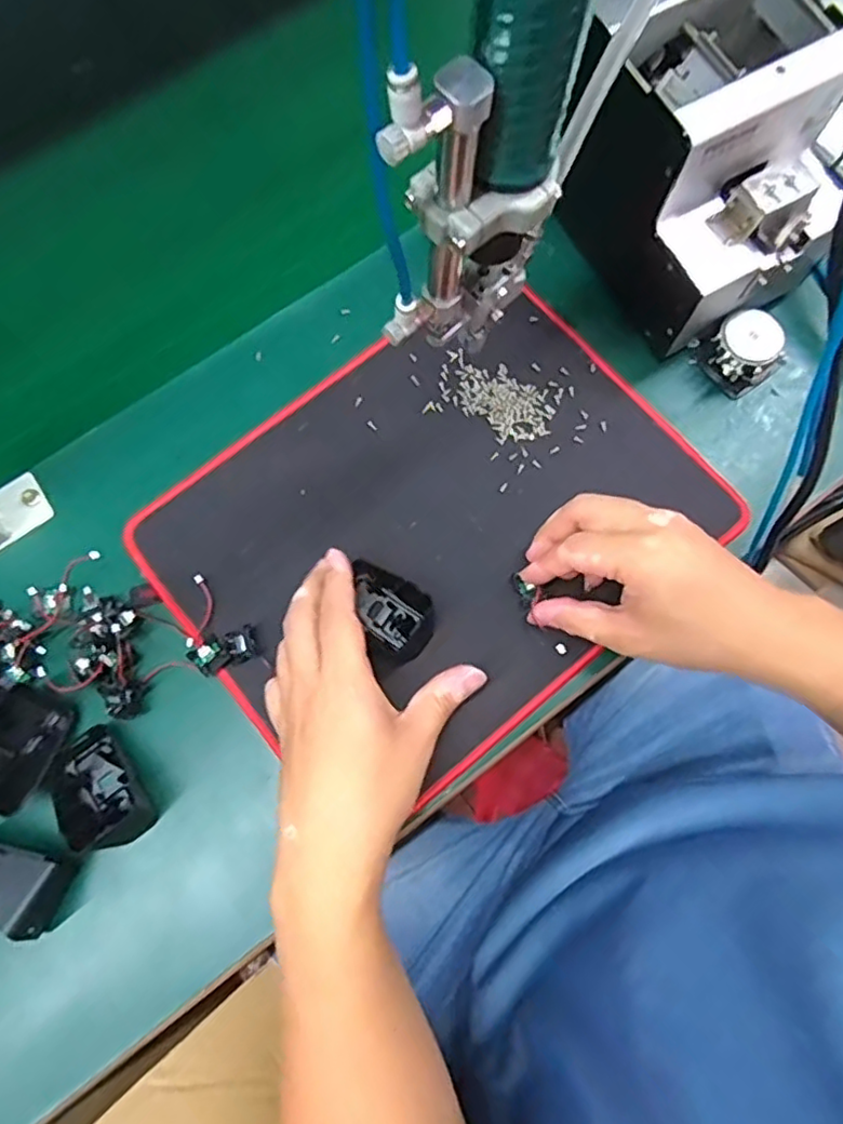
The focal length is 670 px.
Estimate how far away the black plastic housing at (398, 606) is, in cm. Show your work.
Edges: (393, 573), (393, 665)
Physical size ≈ 6.0 cm
Apparent size = 665 − 573 = 92 px
Depth = focal length × physical size ÷ apparent size = 670 × 6.0 ÷ 92 = 43.7 cm
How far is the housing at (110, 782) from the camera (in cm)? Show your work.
Edges: (75, 740), (126, 844)
Physical size ≈ 7.0 cm
Apparent size = √((126 − 75)² + (844 − 740)²) = 116 px
Depth = focal length × physical size ÷ apparent size = 670 × 7.0 ÷ 116 = 40.4 cm
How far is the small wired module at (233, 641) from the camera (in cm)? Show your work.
Edges: (204, 577), (204, 675)
Physical size ≈ 6.4 cm
Apparent size = 675 − 577 = 98 px
Depth = focal length × physical size ÷ apparent size = 670 × 6.4 ÷ 98 = 43.8 cm
